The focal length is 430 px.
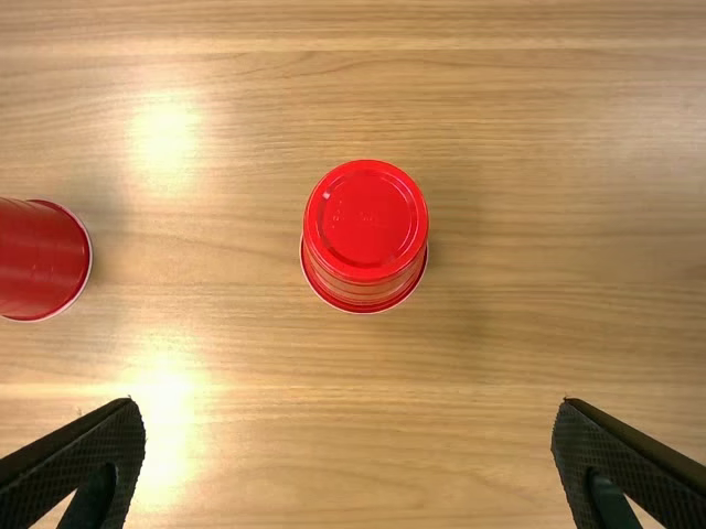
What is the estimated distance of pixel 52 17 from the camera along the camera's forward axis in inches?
13.86

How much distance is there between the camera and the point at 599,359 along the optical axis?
314mm

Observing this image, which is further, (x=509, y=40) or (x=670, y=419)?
(x=509, y=40)

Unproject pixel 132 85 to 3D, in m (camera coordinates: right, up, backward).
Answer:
(-0.173, 0.147, -0.345)

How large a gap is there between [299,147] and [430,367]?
197 millimetres

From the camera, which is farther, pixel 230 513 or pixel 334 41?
pixel 334 41

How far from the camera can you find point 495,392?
0.314m

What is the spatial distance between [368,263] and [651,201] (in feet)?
0.834

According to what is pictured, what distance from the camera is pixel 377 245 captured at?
0.214 m

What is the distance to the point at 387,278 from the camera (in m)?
0.219

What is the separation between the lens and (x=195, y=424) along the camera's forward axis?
12.49 inches

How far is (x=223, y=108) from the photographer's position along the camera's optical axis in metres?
0.341

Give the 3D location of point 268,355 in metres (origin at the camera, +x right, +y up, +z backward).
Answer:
(-0.058, -0.067, -0.321)

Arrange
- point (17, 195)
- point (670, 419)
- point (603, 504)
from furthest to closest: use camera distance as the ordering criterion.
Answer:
point (17, 195) → point (670, 419) → point (603, 504)

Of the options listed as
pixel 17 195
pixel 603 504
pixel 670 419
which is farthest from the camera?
pixel 17 195

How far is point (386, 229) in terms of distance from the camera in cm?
21.4

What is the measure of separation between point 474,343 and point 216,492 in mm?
220

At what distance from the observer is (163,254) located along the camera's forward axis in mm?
330

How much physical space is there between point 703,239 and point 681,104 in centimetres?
10.8

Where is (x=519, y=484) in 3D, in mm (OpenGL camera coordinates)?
(125, -158, -307)

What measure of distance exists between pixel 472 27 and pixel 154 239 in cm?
30.4

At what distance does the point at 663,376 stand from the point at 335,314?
246 mm
